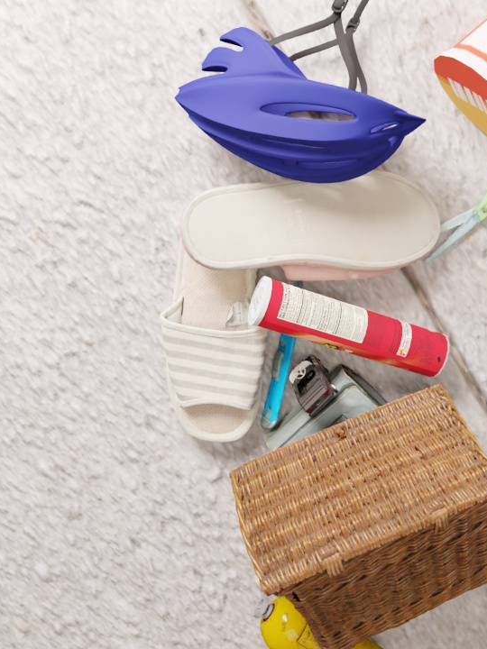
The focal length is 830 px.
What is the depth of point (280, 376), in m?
0.91
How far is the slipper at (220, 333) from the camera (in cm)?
88.9
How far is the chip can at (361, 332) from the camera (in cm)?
87.7
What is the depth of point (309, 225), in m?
0.84
